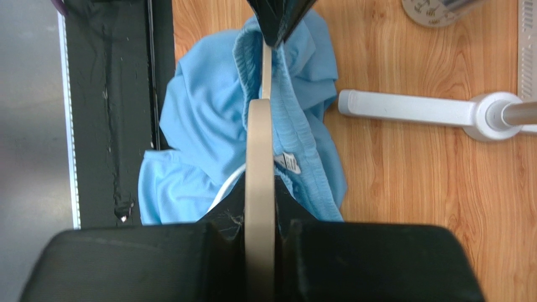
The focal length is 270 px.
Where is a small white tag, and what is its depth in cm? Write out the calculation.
Pixel: (286, 160)
Opposite edges: (279, 155), (299, 168)
Apparent size = sqrt((299 - 279)^2 + (168 - 155)^2) = 24 px
Physical size: about 2.8 cm
Depth = focal length * physical size / apparent size = 270 * 2.8 / 24 = 31.5 cm
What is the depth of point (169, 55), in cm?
37.6
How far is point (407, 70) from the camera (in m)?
0.346
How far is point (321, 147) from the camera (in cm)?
33.3
